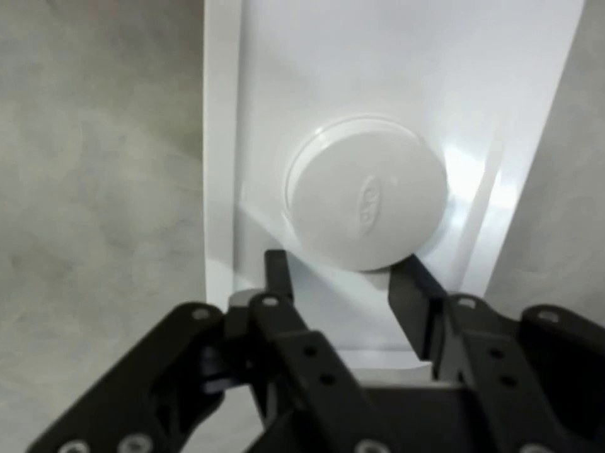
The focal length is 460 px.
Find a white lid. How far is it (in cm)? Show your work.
Location: (367, 180)
Edges: (293, 162), (437, 225)
Size in the image = √((437 − 293)² + (225 − 162)²) = 157 px
Actual size ≈ 5.3 cm
Depth = focal length × actual size / size in the image = 460 × 5.3 / 157 = 15.5 cm
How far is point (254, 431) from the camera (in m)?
0.471
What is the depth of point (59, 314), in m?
0.392
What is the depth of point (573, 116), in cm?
30.6
